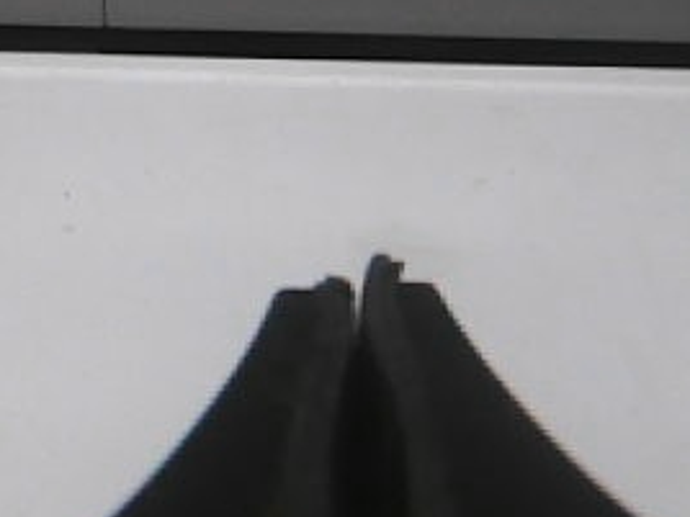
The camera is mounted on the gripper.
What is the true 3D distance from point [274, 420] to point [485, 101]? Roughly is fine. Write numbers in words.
Forty-seven centimetres
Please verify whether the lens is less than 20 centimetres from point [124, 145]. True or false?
False
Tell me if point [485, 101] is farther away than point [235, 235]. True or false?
True
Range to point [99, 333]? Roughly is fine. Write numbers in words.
Forty-four centimetres
